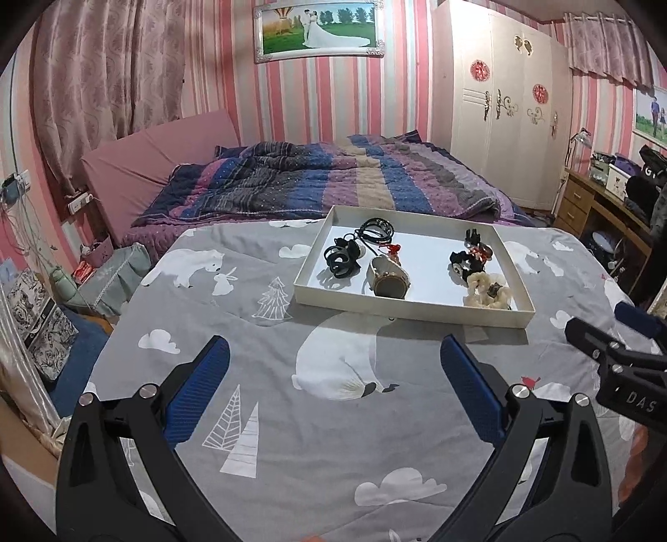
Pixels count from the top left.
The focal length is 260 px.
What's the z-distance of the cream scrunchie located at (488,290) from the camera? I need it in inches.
About 12.9 inches from the camera.
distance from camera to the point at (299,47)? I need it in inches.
The point at (299,47) sits about 76.3 inches away.
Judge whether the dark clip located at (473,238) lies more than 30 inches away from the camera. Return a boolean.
false
